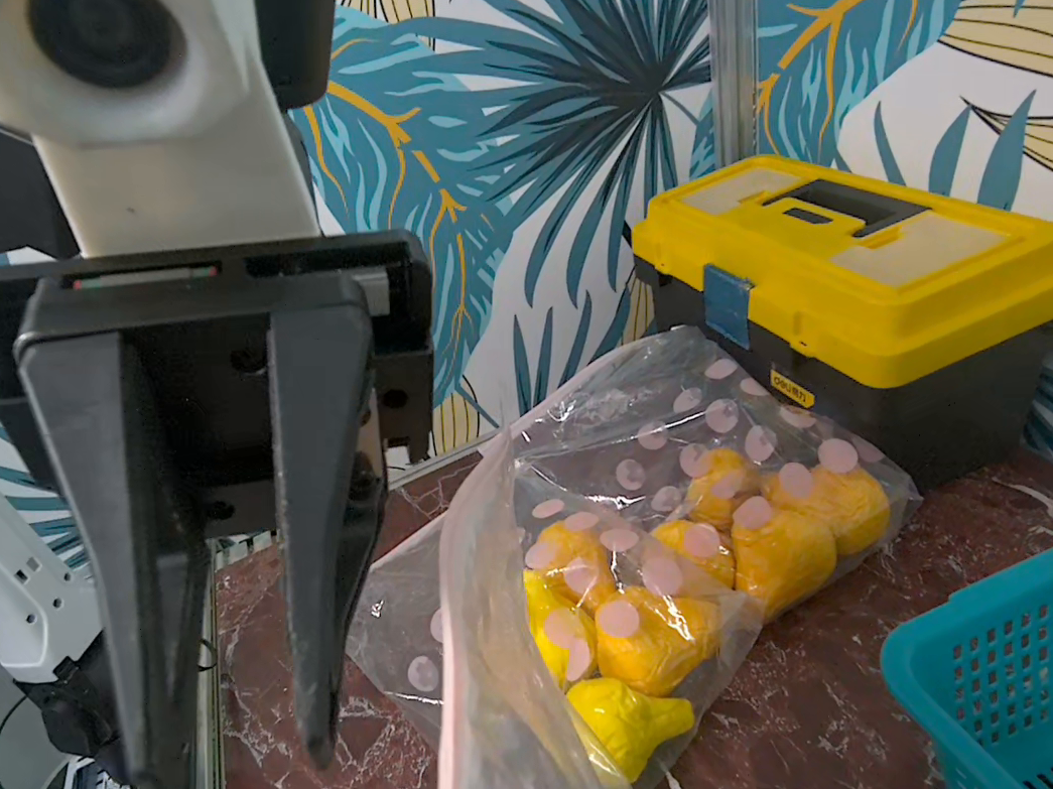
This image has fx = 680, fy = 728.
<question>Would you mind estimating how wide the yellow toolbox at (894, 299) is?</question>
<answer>0.188 m</answer>
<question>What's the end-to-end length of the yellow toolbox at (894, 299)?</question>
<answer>0.346 m</answer>
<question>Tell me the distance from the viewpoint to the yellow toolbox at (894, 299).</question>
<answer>0.461 m</answer>
